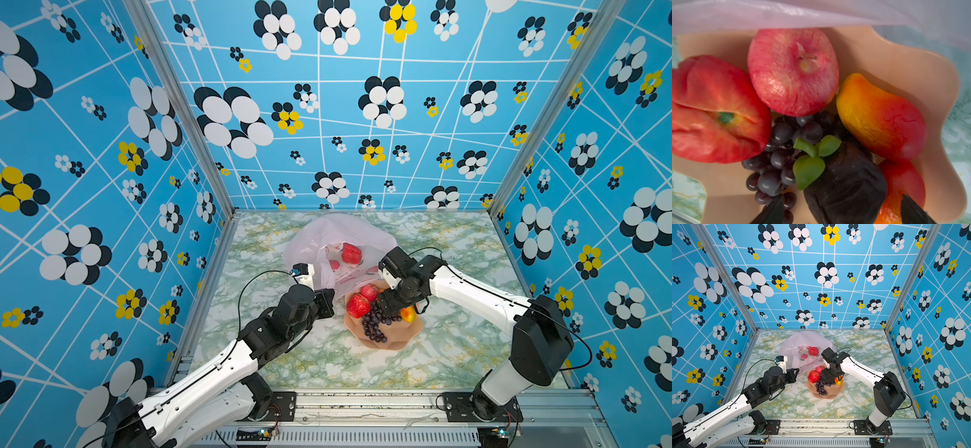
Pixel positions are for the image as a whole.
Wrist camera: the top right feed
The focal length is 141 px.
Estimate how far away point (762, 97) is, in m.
0.09
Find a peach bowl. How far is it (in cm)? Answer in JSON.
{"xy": [913, 66], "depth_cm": 10.0}
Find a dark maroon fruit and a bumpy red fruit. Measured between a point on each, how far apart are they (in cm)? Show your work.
Dark maroon fruit: pixel (847, 197), depth ≈ 8.6 cm
Bumpy red fruit: pixel (708, 110), depth ≈ 8.1 cm
Difference in the image plane ≈ 9.4 cm
Depth difference = 8.6 - 8.1 = 0.5 cm
Distance = √(difference in the image plane² + depth difference²) = √(9.4² + 0.5²) = 9.4 cm
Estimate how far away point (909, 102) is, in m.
0.10
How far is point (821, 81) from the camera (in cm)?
8.9
